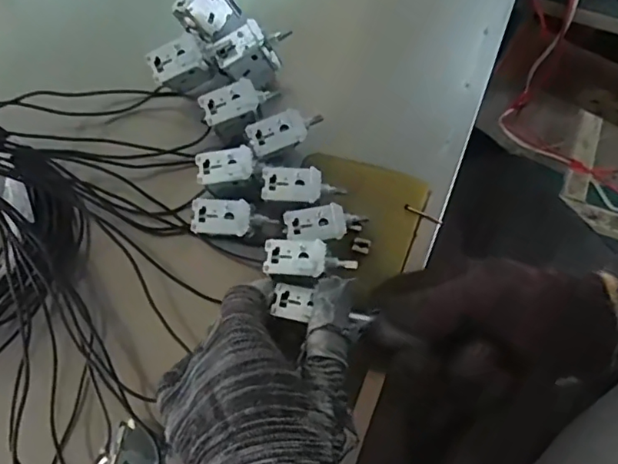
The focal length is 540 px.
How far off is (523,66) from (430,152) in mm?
162

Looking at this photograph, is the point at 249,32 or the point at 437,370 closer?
the point at 437,370

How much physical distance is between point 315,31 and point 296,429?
1.651 feet

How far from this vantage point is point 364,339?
349 millimetres

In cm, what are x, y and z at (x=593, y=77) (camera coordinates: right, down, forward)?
(32.3, -17.5, 61.9)

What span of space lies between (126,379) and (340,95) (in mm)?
448

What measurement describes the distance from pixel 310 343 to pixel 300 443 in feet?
0.186

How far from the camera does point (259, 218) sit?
373 millimetres

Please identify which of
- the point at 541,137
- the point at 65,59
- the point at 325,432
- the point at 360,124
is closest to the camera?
the point at 325,432

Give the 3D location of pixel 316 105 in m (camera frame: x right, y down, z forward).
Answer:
(0.010, -0.166, 0.712)

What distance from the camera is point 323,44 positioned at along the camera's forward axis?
65.9cm

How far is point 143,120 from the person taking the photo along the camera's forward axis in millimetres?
441

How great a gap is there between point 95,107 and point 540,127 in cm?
105.6

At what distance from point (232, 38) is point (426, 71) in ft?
1.099

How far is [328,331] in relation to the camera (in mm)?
311

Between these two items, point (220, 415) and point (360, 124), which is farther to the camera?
point (360, 124)

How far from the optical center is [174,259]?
44.1cm

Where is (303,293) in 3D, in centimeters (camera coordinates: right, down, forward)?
(-0.4, 3.8, 34.0)

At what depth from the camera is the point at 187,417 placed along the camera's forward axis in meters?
0.299

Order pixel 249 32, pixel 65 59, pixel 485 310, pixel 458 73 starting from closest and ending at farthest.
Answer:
1. pixel 485 310
2. pixel 249 32
3. pixel 65 59
4. pixel 458 73

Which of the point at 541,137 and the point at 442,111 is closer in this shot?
the point at 442,111

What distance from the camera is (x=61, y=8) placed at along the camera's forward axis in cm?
50.8

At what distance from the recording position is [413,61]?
0.650m
